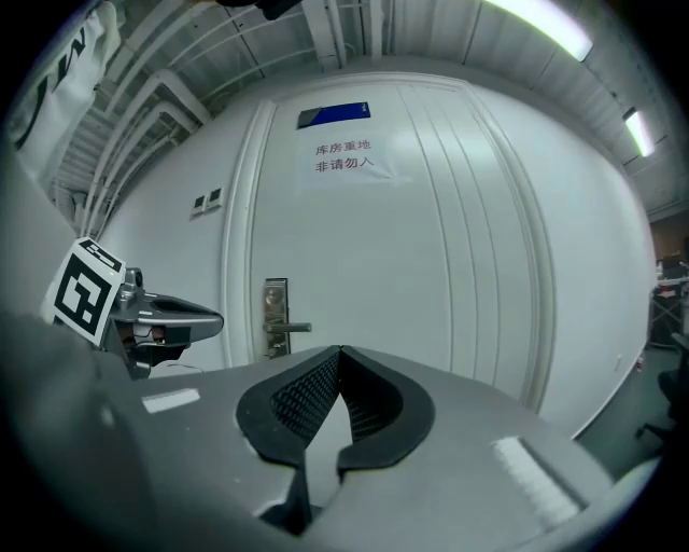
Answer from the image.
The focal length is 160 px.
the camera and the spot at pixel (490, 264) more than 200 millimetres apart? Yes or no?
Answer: yes
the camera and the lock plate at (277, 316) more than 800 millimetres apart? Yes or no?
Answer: no
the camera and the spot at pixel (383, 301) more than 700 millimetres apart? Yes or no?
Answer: no
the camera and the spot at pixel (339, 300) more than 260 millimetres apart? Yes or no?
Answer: yes
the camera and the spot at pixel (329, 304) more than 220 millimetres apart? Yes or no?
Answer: yes
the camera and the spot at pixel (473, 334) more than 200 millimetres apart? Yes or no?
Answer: yes
